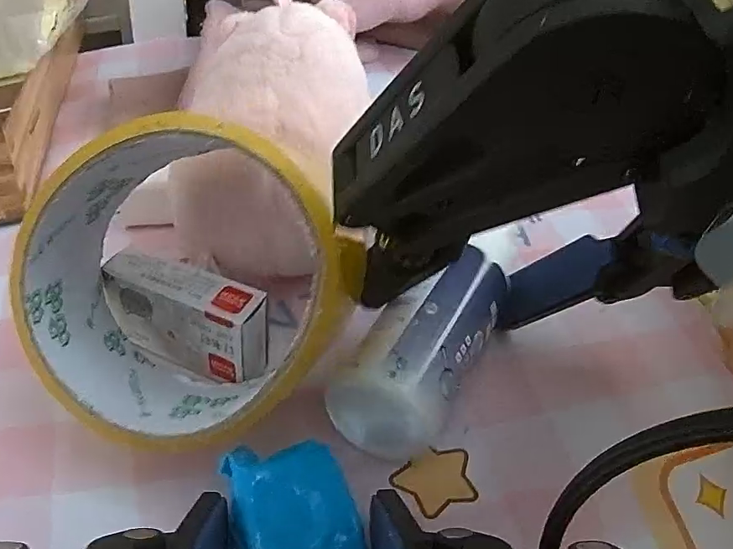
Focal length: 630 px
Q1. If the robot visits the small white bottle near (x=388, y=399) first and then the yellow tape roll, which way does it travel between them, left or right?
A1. left

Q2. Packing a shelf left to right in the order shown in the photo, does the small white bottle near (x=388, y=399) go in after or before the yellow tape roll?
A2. after

